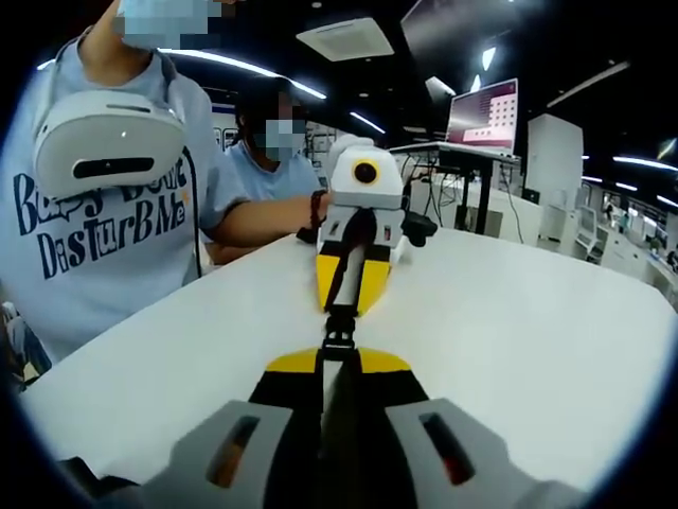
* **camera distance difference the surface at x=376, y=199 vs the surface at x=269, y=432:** 18.0 cm
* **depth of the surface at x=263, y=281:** 22.1 cm
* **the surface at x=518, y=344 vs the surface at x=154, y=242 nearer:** The surface at x=518, y=344
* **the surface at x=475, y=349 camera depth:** 12.9 cm
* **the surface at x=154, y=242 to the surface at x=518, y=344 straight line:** 35.6 cm
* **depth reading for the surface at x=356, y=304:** 17.8 cm
